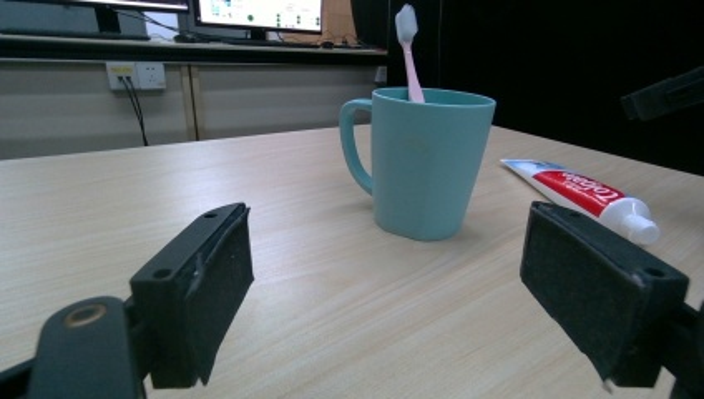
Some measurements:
Question: Estimate the real-world distance between the cup located at column 427, row 163 and the spot at column 198, row 148.
Answer: 12.8 in.

Question: Is the cup located at column 427, row 163 less than 19 in from the camera? Return a boolean.
Answer: True

Question: What distance is the spot at column 530, row 308 from the camera at?
Answer: 8.0 in.

